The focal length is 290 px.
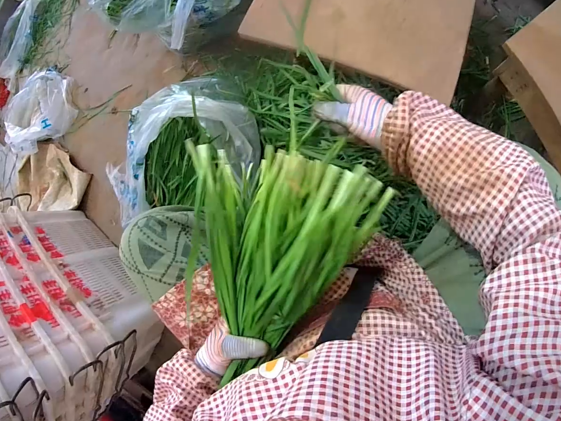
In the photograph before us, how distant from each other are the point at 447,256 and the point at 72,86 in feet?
5.085

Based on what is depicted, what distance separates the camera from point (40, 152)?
1.075m

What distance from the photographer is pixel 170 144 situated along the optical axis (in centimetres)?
77.3

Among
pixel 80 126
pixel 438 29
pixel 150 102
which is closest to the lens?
pixel 438 29

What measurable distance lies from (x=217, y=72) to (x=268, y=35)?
479 mm

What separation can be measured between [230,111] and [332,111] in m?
0.387

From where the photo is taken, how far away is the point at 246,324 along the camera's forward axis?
321 millimetres

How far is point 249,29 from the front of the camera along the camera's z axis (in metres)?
0.408

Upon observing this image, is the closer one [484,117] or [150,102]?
[484,117]

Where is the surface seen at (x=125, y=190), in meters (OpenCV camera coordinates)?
(-0.468, -0.055, 0.799)

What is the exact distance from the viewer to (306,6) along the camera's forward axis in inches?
14.92

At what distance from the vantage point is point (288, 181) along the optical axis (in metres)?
0.300

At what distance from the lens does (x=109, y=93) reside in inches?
38.38

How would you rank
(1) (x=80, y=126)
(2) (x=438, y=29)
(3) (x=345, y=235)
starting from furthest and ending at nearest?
(1) (x=80, y=126) → (2) (x=438, y=29) → (3) (x=345, y=235)

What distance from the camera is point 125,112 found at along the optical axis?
94.6cm

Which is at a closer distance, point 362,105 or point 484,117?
point 362,105

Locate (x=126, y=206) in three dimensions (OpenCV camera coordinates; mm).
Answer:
(-461, -7, 795)

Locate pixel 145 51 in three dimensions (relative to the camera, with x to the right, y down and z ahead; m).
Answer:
(-0.517, -0.599, 0.913)

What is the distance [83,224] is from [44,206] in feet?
0.858

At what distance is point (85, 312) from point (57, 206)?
631mm

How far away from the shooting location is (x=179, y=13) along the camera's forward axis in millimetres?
534

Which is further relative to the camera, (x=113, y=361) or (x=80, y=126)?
(x=80, y=126)

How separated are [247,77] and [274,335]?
0.692m
